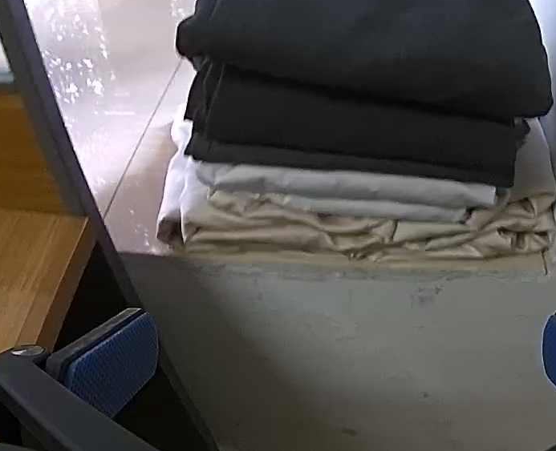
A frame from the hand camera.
Operator: Measured from the camera, is pixel (183, 5) farther than pixel (495, 146)?
Robot: yes
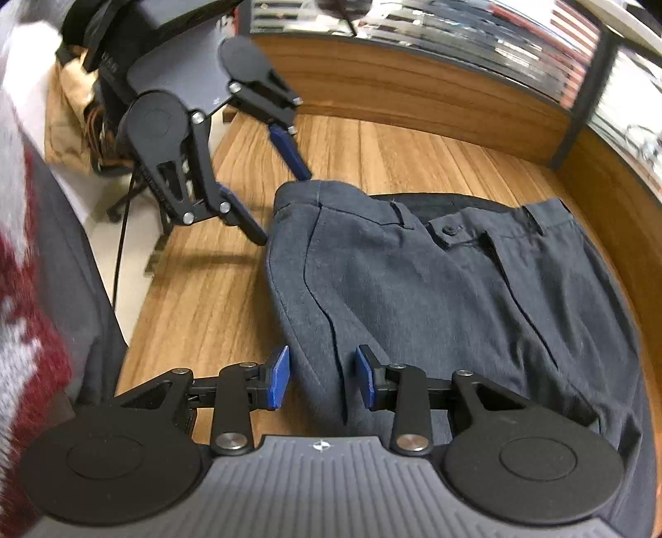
Operator: Measured from the camera, is pixel (532, 173) farther than pixel (439, 289)?
Robot: yes
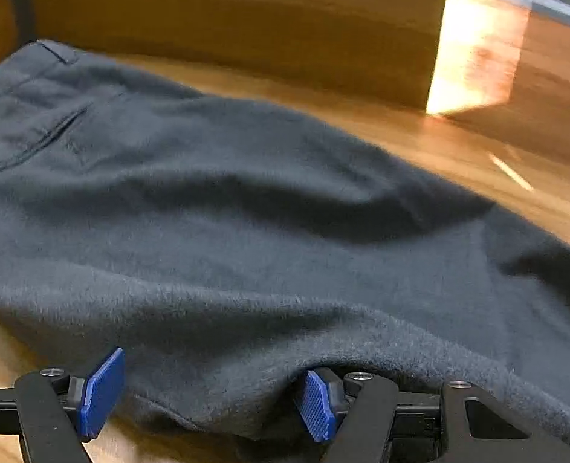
Operator: Measured from the camera, is pixel (364, 84) farther than pixel (485, 405)?
Robot: yes
